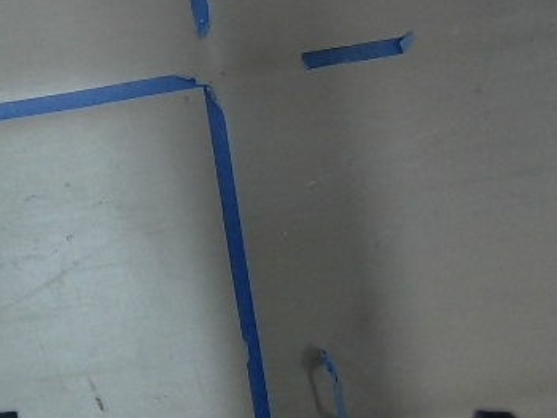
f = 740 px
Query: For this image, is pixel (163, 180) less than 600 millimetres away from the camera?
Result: yes
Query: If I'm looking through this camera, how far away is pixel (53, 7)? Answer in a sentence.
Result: The depth is 413 millimetres.
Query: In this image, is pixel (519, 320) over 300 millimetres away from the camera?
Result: yes
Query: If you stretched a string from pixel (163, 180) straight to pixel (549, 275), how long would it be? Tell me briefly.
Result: About 253 millimetres.
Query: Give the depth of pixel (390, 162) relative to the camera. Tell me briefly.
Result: 464 millimetres from the camera.
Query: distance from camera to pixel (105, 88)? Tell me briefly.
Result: Depth: 428 millimetres.
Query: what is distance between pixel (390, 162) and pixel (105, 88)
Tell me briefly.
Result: Roughly 180 millimetres.
